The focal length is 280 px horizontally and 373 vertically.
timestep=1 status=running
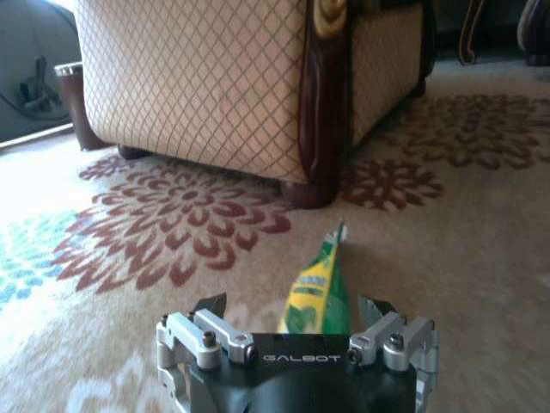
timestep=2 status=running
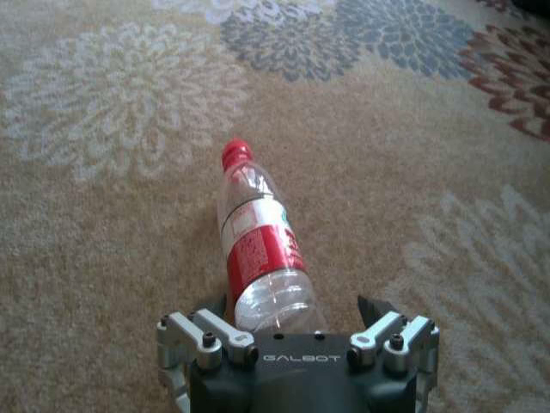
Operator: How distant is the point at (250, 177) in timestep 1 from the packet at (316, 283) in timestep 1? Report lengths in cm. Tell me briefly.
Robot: I get 41 cm.
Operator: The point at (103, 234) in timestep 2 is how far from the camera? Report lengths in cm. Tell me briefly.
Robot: About 26 cm.
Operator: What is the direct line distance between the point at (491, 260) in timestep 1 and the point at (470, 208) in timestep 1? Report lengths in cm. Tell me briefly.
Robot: Somewhere around 12 cm.
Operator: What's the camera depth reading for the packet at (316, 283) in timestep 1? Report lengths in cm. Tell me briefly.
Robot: About 31 cm.
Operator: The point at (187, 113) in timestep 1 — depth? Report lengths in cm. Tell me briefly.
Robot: Around 59 cm.
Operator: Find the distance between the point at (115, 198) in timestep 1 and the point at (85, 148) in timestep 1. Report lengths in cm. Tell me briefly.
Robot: Roughly 54 cm in a straight line.
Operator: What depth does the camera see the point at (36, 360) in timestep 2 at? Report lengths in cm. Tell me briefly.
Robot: Estimated at 20 cm.
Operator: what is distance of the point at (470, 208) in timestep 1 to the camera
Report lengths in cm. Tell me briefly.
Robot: 46 cm.
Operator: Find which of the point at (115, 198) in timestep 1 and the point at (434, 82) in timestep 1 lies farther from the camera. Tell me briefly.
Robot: The point at (434, 82) in timestep 1 is more distant.
